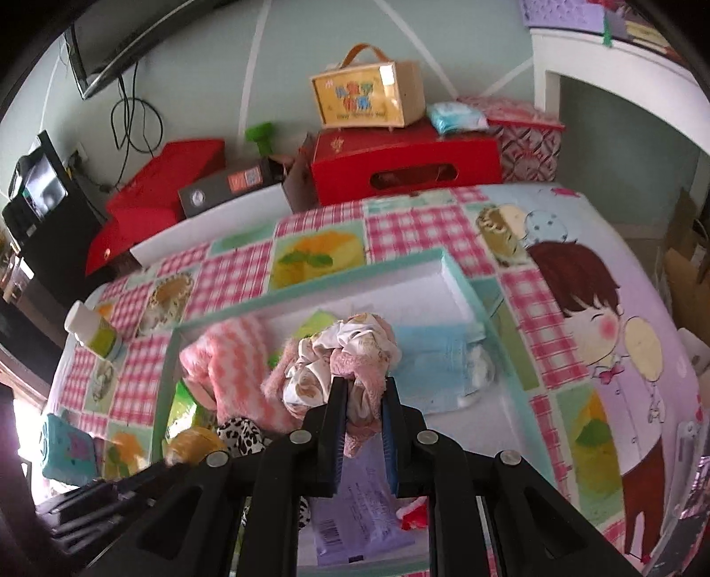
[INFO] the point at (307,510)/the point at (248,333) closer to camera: The point at (307,510).
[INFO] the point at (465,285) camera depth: 207 millimetres.
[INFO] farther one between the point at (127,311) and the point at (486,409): The point at (127,311).
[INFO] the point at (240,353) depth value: 185 millimetres.
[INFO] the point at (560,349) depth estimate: 179 millimetres.
